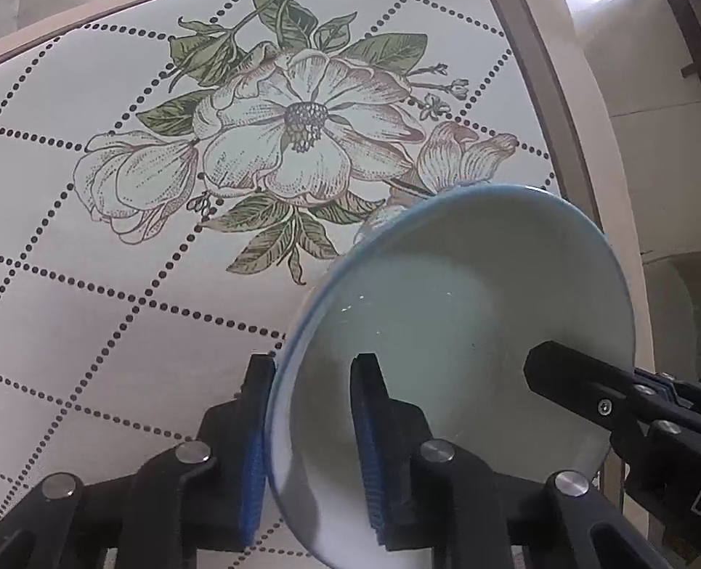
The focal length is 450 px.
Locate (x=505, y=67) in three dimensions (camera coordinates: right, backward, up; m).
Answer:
(0.081, -0.197, 0.107)

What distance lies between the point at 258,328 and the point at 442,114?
126 mm

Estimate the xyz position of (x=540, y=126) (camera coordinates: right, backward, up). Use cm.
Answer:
(9.9, -20.4, 7.8)

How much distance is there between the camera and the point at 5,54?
146 millimetres

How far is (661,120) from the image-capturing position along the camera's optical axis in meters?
1.117

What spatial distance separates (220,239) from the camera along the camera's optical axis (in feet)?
0.577

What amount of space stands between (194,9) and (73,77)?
2.45 inches

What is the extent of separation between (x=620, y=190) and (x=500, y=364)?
0.144m

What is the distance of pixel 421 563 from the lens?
116 millimetres

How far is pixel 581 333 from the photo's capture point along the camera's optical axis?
138 millimetres

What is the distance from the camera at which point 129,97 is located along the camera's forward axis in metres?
0.161

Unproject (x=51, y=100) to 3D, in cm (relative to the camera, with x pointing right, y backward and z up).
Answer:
(-13.1, -15.2, 8.0)

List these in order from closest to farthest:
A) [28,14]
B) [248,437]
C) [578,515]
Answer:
[578,515] → [248,437] → [28,14]

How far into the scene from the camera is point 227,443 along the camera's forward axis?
0.276ft

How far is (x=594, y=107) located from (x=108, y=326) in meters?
0.271

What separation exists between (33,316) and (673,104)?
1.702m

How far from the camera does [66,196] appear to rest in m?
0.159

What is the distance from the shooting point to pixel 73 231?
16.1cm

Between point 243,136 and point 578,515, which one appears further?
point 243,136

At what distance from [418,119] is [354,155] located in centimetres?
3.5

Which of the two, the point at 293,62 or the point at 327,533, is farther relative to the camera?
the point at 293,62

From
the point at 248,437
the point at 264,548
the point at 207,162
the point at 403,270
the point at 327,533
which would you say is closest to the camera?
the point at 248,437

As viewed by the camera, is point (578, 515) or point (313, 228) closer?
point (578, 515)
